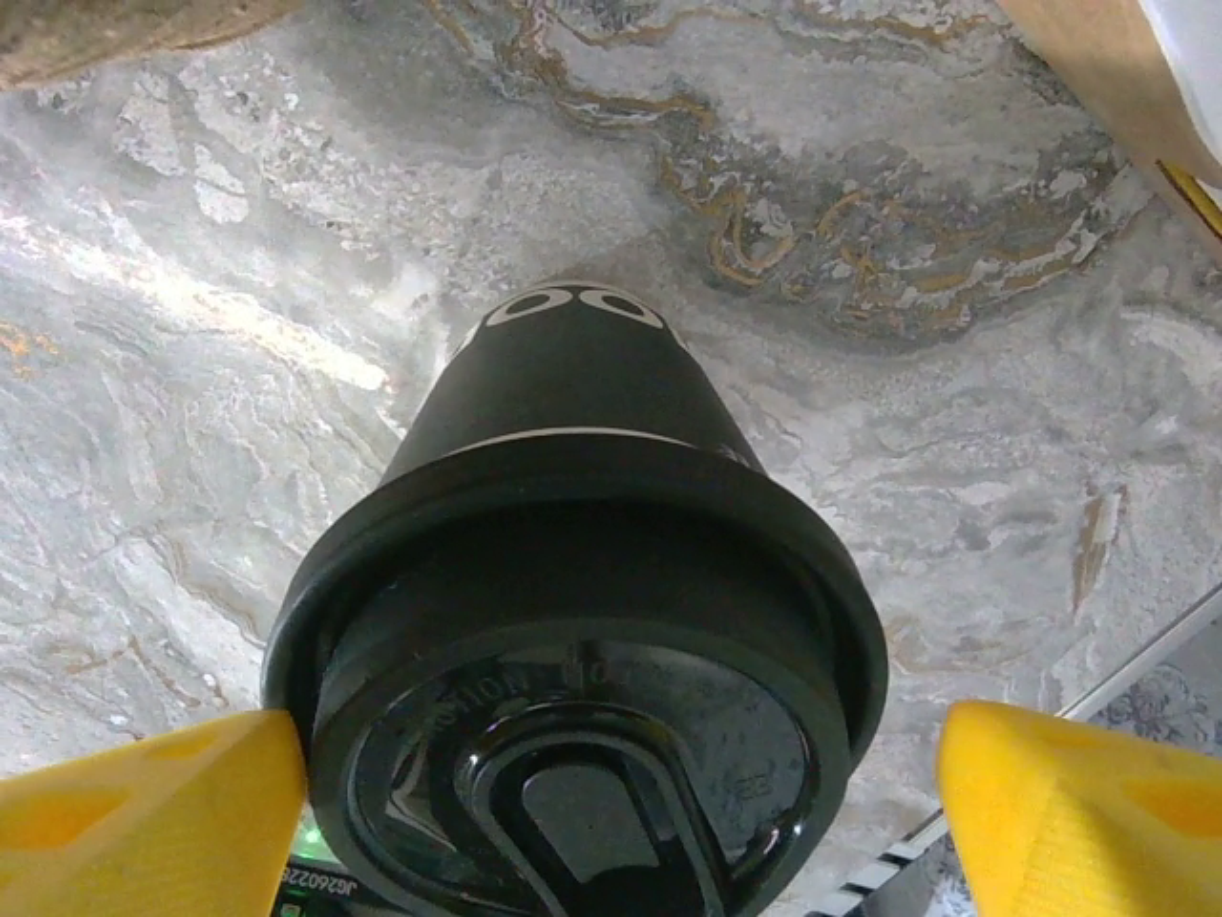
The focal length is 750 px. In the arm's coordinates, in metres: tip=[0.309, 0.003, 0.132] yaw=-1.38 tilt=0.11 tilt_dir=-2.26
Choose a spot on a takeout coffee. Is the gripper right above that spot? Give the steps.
Takeout coffee: at (573, 631)
Going straight down, the gripper lands at: (621, 741)
Error right in the image ≈ -0.005 m
Error up in the image ≈ 0.022 m
Image right, in the arm's axes = (cos(yaw), sin(yaw)) = (cos(-1.38), sin(-1.38)) = (0.190, -0.982)
Image up, in the arm's axes = (-sin(yaw), cos(yaw)) = (0.982, 0.190)
Move = error right × image right + error up × image up = -0.005 × (0.190, -0.982) + 0.022 × (0.982, 0.190) = (0.021, 0.009) m
New position = tip + move = (0.309, 0.003) + (0.021, 0.009) = (0.330, 0.012) m
Length of the move = √(0.021² + 0.009²) = 0.023 m
Lined up (within 0.02 m)? 0.023 ≥ 0.02, so no
